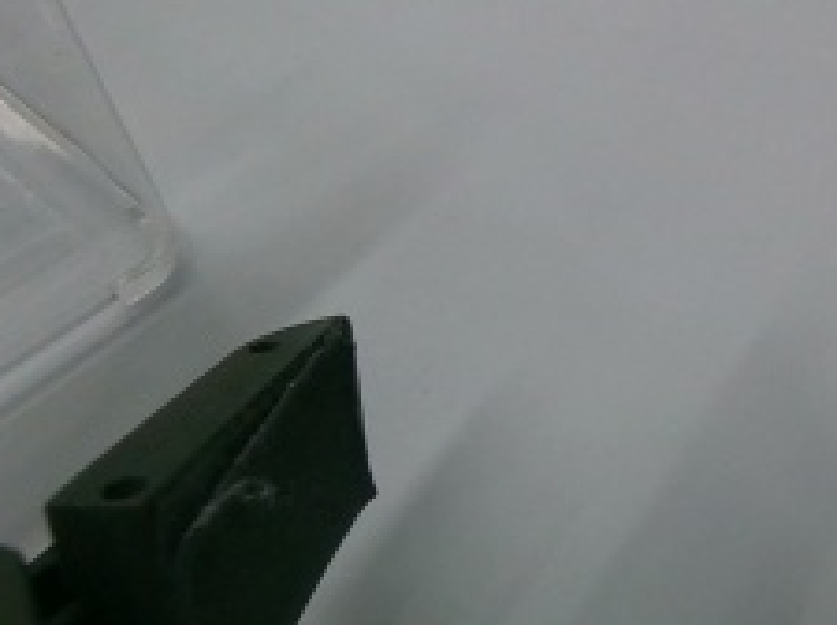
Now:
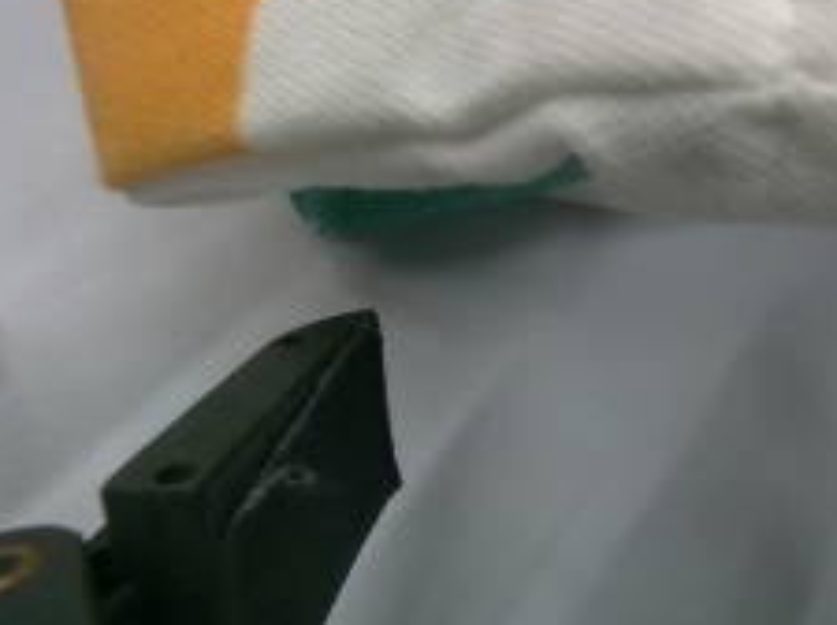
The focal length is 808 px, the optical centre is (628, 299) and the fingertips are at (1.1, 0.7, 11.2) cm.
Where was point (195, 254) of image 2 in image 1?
[343, 180]
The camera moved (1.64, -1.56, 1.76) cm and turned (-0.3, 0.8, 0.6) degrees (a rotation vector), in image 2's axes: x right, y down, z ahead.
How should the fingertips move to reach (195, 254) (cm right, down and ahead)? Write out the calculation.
In image 1: (343, 180)
Lens distortion: small
Without the rotation = (343, 180) rotated by (0.3, -0.8, -0.6) degrees = (329, 178)
Parallax in x = 329 - 195 = 134 px
Pixels from centre = 329 - 628 = -299 px
Depth = (focal length * move right - pixels from centre * move ahead) / parallax = (808 * 1.64 - (-299) * 1.76) / 134 = (1325.12 - (-526.24)) / 134 = 1851.36 / 134 = 13.8 cm
Right of the camera = (x - centre x) * depth / focal length = (195 - 628) * 13.8 / 808 = -7.4 cm
Down from the camera = (y - centre y) * depth / focal length = (254 - 299) * 13.8 / 808 = -0.8 cm
Offset = (right, down, depth) - fingertips = (-7.4, -0.8, 13.8) - (1.1, 0.7, 11.2) = (-8.5, -1.5, 2.6) cm
Between the fingers? no
